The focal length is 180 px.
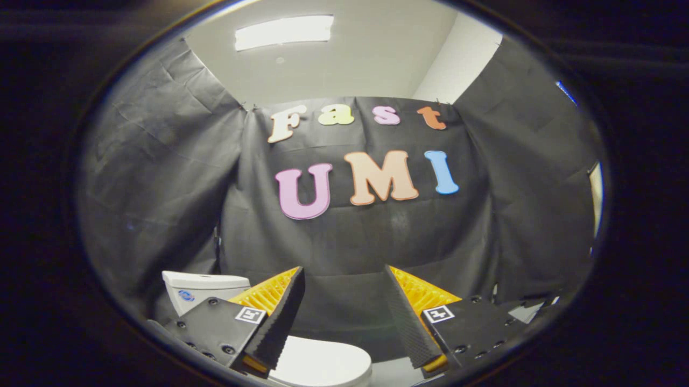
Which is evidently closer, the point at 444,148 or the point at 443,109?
the point at 444,148

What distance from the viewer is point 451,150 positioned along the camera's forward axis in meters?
0.946

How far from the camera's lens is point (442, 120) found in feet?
3.487

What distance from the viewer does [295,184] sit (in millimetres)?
852

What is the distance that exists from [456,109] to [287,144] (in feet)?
4.809

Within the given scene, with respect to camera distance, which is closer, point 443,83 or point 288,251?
point 288,251

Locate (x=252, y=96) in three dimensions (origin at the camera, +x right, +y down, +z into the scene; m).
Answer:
(-1.213, -1.497, 1.580)

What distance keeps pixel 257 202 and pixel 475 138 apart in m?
1.550

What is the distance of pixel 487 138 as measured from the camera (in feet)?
2.994

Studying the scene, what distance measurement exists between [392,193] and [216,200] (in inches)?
35.68

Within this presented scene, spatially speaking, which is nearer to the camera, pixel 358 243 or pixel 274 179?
pixel 358 243

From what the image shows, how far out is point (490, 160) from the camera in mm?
898

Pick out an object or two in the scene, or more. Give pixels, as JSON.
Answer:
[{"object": "white tank", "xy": [201, 287]}, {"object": "white toilet lid", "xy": [323, 363]}, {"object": "light panel", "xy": [285, 30]}]

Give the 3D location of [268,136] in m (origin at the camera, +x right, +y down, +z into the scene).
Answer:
(-0.521, -0.473, 0.987)

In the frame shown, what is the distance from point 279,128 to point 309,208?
661mm

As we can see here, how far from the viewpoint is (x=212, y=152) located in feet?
2.406

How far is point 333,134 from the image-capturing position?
3.086 feet

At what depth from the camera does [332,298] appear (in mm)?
640
